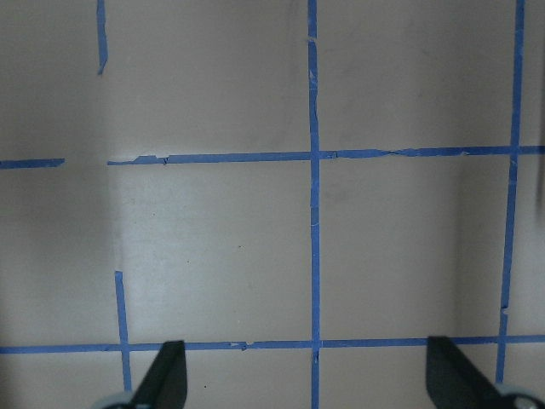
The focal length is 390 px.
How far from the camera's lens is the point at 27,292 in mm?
496

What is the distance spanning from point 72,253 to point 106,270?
0.150 ft

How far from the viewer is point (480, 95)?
1.506 ft

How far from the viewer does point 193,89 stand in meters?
0.460

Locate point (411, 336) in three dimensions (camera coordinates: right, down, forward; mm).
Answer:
(171, 172, 500)

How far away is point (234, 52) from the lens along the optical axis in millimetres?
455

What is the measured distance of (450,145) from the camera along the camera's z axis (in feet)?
1.533

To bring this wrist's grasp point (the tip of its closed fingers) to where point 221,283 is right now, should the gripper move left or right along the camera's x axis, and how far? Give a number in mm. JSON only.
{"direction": "left", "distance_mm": 80}

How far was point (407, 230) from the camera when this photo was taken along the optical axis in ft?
1.580

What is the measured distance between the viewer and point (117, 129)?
0.467 m

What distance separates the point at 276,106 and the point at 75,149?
0.246 meters

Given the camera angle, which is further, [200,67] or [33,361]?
[33,361]

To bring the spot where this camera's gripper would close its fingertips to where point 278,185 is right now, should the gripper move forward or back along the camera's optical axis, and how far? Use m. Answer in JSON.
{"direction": "forward", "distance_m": 0.316}

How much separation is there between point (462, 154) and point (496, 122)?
0.176ft

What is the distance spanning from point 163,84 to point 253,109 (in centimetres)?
10.8

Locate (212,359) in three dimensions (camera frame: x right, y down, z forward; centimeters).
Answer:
(-8.4, 20.2, 50.6)

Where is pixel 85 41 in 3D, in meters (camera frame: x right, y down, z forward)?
(-0.222, -0.186, 0.454)

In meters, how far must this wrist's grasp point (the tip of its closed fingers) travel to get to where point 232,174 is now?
0.334

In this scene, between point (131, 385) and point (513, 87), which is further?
point (131, 385)

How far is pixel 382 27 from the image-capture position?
1.475 feet

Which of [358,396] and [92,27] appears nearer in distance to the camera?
[92,27]

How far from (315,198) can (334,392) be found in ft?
0.837

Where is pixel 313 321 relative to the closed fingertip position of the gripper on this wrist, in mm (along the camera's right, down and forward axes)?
(35, 92, 339)

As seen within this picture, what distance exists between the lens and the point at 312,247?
485 millimetres

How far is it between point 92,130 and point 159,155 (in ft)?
0.277
